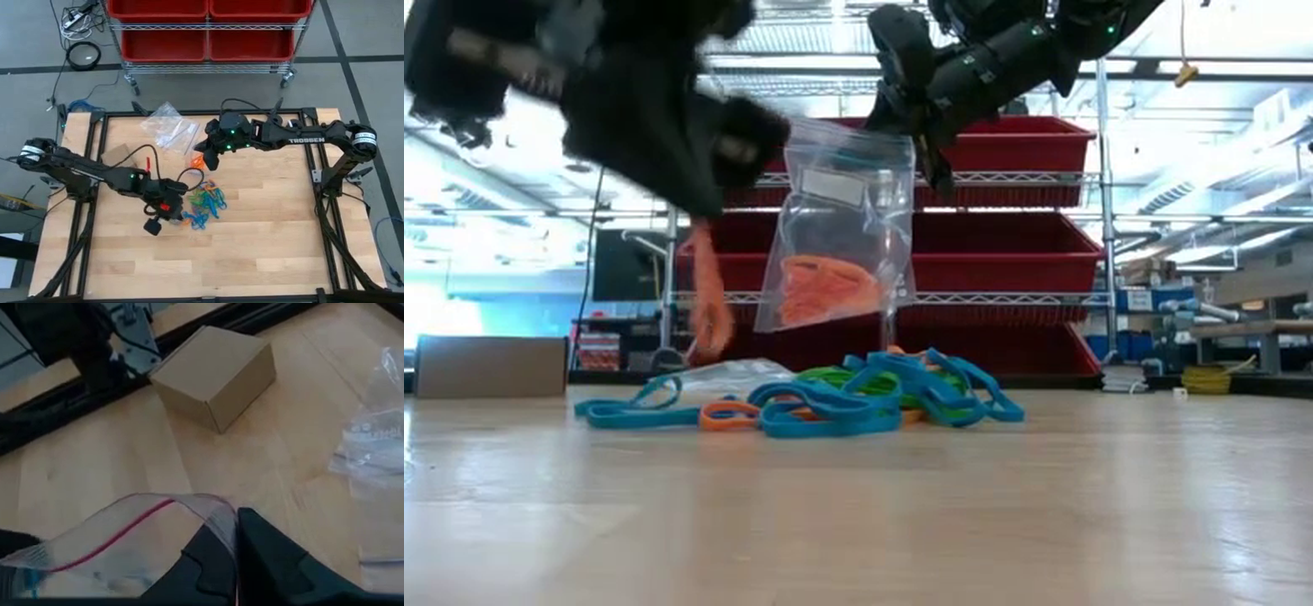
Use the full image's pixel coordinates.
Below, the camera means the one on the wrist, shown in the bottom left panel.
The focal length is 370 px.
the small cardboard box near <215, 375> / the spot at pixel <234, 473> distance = 4 inches
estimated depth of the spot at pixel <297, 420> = 15 inches
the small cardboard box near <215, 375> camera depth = 16 inches
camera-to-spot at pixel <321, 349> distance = 18 inches
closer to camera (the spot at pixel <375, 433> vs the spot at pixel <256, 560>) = the spot at pixel <256, 560>
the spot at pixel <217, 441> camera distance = 16 inches
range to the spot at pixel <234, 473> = 15 inches
